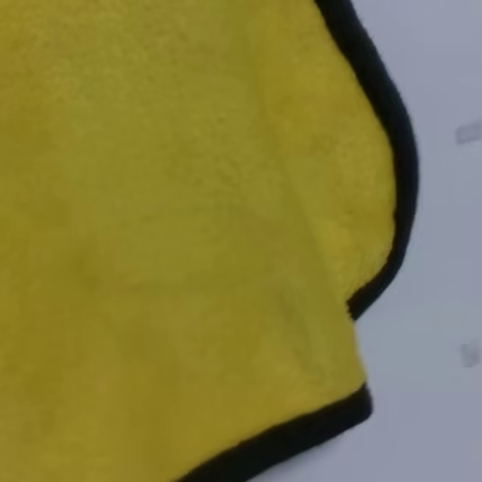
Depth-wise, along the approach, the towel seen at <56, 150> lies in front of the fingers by 0.11 meters.
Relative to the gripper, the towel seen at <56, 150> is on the left.
